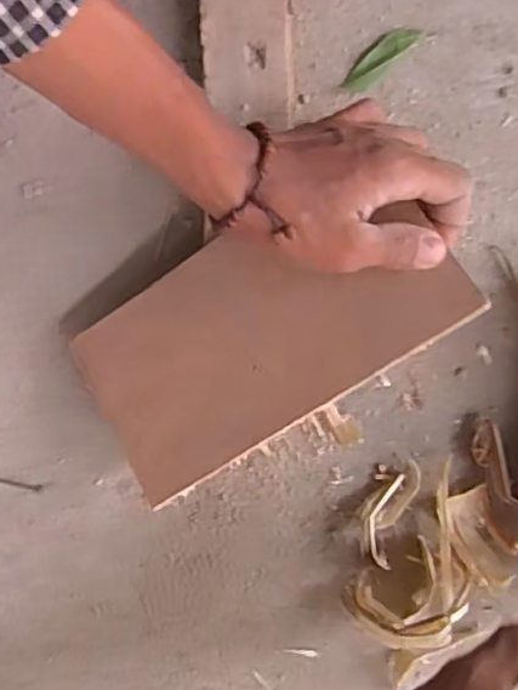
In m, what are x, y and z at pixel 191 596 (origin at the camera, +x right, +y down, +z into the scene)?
(-0.040, 0.149, 0.419)

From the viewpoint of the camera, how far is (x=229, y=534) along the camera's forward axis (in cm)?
42.6

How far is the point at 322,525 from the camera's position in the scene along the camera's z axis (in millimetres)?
431

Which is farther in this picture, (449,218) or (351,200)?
(449,218)

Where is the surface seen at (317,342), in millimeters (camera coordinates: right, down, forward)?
(31, -1, 378)

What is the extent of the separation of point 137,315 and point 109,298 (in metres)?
0.043

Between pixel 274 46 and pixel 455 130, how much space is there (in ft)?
0.442

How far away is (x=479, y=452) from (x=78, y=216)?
0.292 metres

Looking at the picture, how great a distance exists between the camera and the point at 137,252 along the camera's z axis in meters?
0.450

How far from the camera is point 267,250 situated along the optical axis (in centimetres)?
39.3

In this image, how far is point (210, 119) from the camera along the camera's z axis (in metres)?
0.315

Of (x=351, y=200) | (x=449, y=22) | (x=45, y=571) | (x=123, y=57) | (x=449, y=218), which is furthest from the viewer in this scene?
(x=449, y=22)

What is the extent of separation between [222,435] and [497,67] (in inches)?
12.53

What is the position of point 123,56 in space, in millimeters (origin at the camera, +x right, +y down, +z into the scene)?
(-56, -120, 291)

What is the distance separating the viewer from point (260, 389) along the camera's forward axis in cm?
38.4

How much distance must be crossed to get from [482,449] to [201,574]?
18.5cm

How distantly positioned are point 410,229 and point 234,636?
0.253m

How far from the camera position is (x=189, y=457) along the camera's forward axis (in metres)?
0.389

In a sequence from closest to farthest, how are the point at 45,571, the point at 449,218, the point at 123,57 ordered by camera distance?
the point at 123,57, the point at 449,218, the point at 45,571

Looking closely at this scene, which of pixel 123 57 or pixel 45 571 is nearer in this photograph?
pixel 123 57

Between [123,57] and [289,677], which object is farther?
[289,677]

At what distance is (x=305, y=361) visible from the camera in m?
0.380

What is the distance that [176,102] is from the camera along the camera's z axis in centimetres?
30.5
